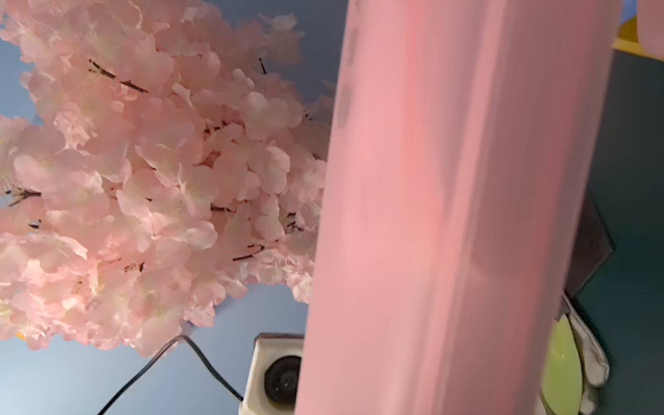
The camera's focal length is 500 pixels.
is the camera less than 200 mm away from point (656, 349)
no

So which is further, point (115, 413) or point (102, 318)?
point (115, 413)

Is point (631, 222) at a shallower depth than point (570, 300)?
yes

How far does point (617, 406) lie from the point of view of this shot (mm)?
433

